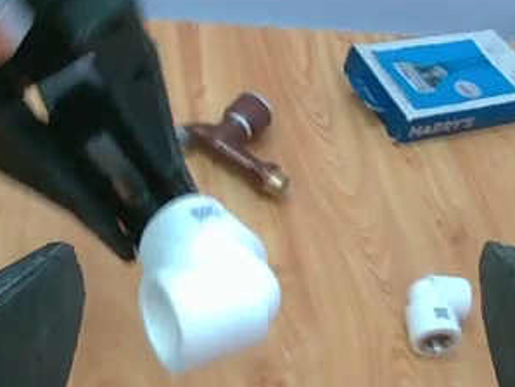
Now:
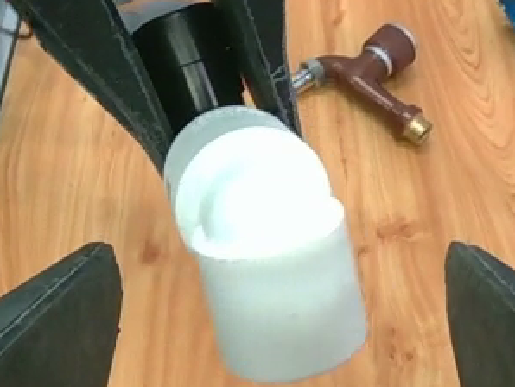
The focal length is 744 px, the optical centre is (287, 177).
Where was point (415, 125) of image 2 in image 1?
[274, 180]
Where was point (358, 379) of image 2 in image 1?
out of view
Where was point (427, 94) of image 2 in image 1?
[285, 154]
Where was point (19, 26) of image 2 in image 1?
out of view
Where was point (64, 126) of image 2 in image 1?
out of view
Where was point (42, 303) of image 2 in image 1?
on the gripper
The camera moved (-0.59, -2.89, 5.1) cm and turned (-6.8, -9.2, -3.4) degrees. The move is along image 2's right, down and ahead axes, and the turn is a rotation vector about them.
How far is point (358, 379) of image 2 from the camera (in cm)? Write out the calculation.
In image 1: out of view, so can't triangulate
Depth by eye ≈ 45.1 cm
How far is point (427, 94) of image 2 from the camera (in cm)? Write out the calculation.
In image 1: (285, 154)
Lens distortion: small
Corrected for the turn = (285, 154) rotated by (6.8, 9.2, 3.4) degrees = (410, 67)
Shift in y = 67 - 94 = -27 px
Pixels from centre = 67 - 177 = -110 px
Depth = (focal length × move down - pixels from centre × move ahead) / shift = (744 × (-2.89) - (-110) × 5.1) / (-27) = (-2150.16 - (-561)) / (-27) = -1589.16 / (-27) = 58.9 cm
